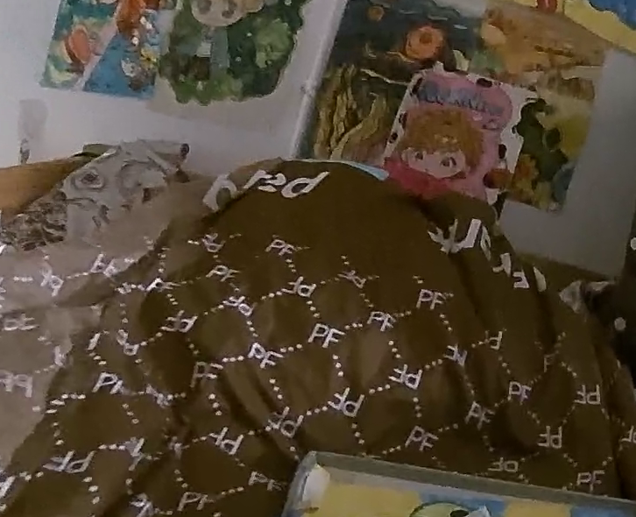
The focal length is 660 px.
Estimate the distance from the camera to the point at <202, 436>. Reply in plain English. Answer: Depth: 24.1 inches.
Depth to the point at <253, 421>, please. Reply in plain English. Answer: It's 25.3 inches away.
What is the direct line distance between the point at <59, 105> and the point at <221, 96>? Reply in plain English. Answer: The distance is about 13.8 inches.
